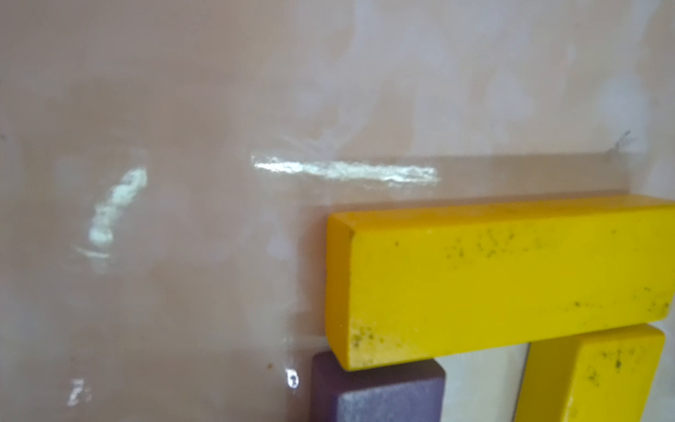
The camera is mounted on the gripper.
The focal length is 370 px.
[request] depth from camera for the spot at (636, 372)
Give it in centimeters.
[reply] about 10.7 centimeters
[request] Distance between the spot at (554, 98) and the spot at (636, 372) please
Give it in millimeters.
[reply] about 73 millimeters
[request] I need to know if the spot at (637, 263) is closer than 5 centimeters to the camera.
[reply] no
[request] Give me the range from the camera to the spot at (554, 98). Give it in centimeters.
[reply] about 9.8 centimeters
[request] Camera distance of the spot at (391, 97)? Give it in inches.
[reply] about 3.3 inches
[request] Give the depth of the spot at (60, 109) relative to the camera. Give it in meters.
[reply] about 0.061 meters
